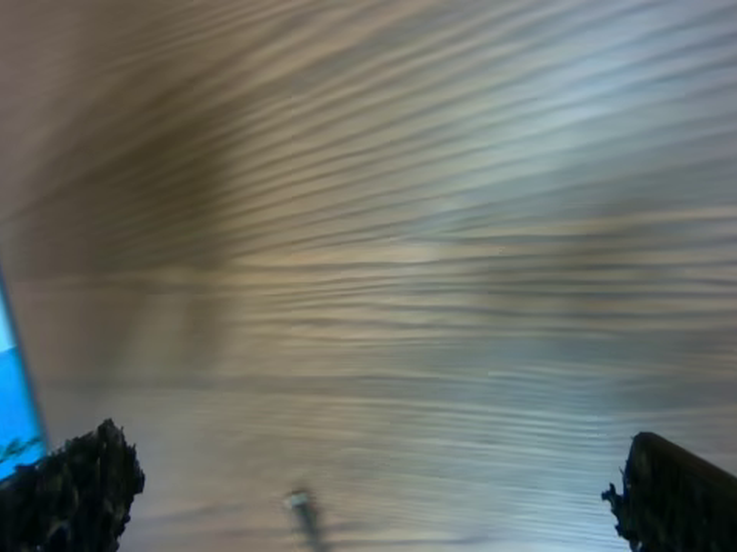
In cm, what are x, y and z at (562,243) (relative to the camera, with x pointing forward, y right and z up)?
(22.0, 8.7, 1.5)

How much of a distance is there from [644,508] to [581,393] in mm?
151

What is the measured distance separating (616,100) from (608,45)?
2.2cm

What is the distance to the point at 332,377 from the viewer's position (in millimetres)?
283

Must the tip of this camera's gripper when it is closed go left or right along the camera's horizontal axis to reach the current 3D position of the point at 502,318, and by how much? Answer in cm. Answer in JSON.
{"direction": "right", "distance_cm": 6.2}

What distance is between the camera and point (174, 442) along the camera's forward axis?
13.62 inches

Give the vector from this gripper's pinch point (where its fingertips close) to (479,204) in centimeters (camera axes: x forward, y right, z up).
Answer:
(13.7, 4.9, 6.8)

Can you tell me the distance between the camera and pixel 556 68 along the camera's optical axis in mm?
208

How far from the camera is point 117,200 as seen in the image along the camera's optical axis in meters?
0.32

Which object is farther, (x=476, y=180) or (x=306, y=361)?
(x=306, y=361)

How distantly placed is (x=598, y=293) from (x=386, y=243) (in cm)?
10.3

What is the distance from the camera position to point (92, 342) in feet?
1.18

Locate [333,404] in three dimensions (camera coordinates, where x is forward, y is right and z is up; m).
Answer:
(0.287, -0.019, -0.073)

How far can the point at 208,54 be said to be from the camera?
277 mm

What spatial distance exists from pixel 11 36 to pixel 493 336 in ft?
1.20

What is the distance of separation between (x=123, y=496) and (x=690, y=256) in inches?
8.44

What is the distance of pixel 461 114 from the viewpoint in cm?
22.8

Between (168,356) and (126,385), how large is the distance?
50 mm

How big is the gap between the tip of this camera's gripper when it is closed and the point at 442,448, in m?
0.18

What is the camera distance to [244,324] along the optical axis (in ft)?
0.99

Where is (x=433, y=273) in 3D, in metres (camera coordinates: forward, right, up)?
(0.248, 0.033, 0.001)

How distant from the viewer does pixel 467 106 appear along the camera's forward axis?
0.23 metres

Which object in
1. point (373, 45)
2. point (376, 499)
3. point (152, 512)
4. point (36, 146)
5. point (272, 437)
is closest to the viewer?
point (373, 45)

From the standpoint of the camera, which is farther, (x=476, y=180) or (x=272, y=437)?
(x=272, y=437)

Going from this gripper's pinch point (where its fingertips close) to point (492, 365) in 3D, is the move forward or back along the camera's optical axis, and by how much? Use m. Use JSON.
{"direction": "forward", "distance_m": 0.149}

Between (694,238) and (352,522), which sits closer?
(694,238)

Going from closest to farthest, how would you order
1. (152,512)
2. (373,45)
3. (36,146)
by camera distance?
(373,45) → (36,146) → (152,512)
